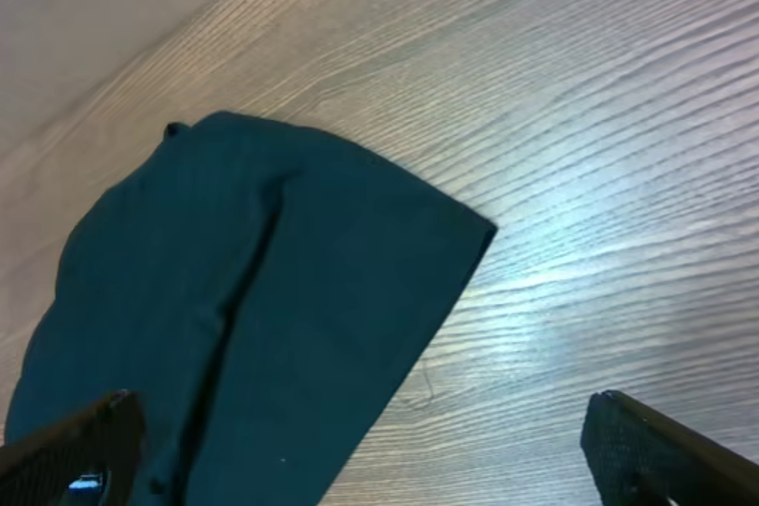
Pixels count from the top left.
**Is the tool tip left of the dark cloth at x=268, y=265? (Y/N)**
N

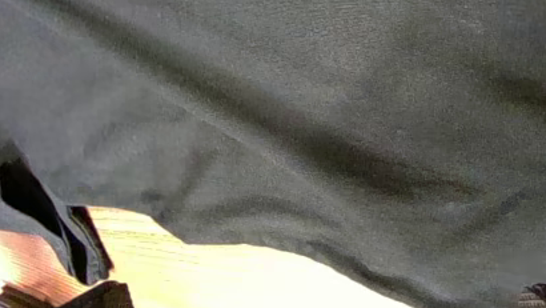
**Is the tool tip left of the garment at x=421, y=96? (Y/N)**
Y

